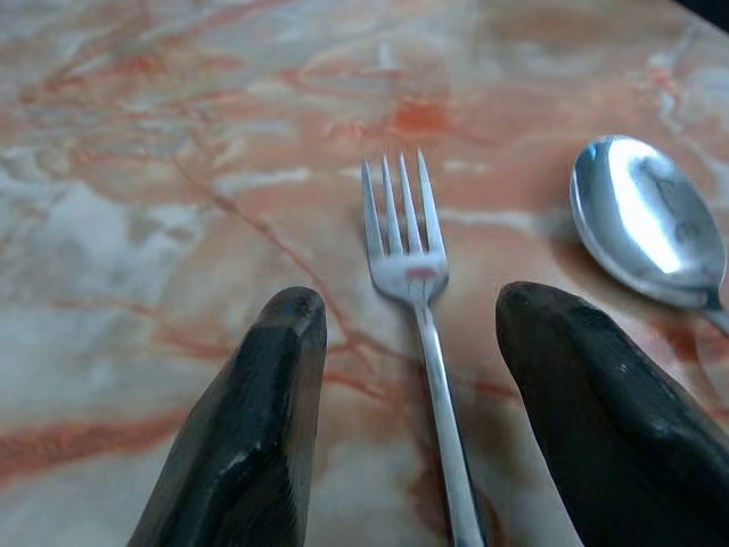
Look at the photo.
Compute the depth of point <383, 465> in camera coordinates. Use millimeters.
102 millimetres

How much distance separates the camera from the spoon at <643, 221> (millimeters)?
127 millimetres

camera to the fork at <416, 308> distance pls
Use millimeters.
129 millimetres

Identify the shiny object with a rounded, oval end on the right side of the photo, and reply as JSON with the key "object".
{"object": "spoon"}

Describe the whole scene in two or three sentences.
A silver fork lies on a marble-patterned surface in mottled orange, white and grey, between the two dark fingers of a gripper. To the right of the fork is a shiny silver spoon, with its handle running out of view.

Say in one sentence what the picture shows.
Two black gripper fingers are positioned on either side of a metal fork on a marbled surface, with a metal spoon off to the right.

